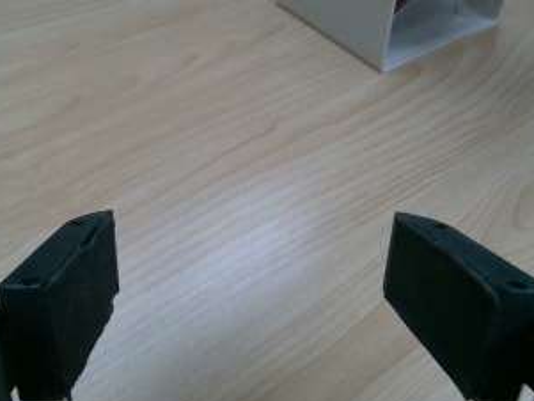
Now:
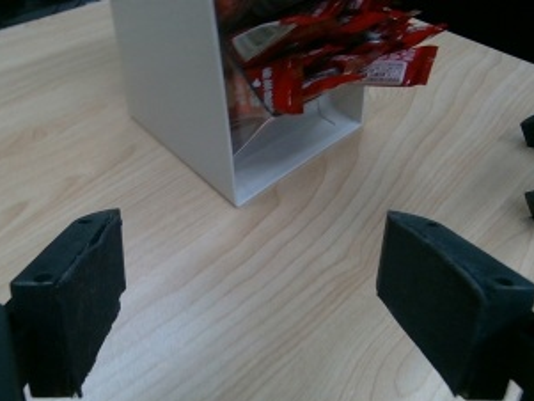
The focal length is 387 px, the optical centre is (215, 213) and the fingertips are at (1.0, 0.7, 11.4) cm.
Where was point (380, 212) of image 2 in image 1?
[519, 87]
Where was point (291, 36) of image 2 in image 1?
out of view
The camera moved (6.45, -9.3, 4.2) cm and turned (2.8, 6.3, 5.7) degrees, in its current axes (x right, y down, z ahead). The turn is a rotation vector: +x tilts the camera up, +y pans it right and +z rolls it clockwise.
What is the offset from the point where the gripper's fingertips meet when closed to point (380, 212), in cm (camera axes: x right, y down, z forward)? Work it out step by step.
Match in image 1: (519, 87)
Lens distortion: small
Without the rotation = (519, 87) rotated by (-2.8, -6.3, -5.7) degrees = (440, 91)
Shift in y = 91 - 212 = -121 px
Pixels from centre = 91 - 213 = -122 px
Depth = (focal length × move down - pixels from centre × move ahead) / shift = (387 × (-9.3) - (-122) × 4.2) / (-121) = (-3599.1 - (-512.4)) / (-121) = -3086.7 / (-121) = 25.5 cm
Right of the camera = (x - centre x) × depth / focal length = (380 - 215) × 25.5 / 387 = 10.9 cm
Down from the camera = (y - centre y) × depth / focal length = (212 - 213) × 25.5 / 387 = -0.1 cm
From the fingertips = (right, down, depth) - fingertips = (10.9, -0.1, 25.5) - (1.0, 0.7, 11.4) = (9.9, -0.8, 14.1) cm
Would the fingertips close on that exact spot? no
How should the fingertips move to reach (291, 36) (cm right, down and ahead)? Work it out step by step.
Match in image 1: out of view, so can't triangulate
Estimated depth ≈ 17.3 cm
Right of the camera = (x - centre x) × depth / focal length = (291 - 215) × 17.3 / 387 = 3.4 cm
Down from the camera = (y - centre y) × depth / focal length = (36 - 213) × 17.3 / 387 = -7.9 cm
From the fingertips = (right, down, depth) - fingertips = (3.4, -7.9, 17.3) - (1.0, 0.7, 11.4) = (2.4, -8.6, 5.9) cm
Would the fingertips close on that exact spot? no
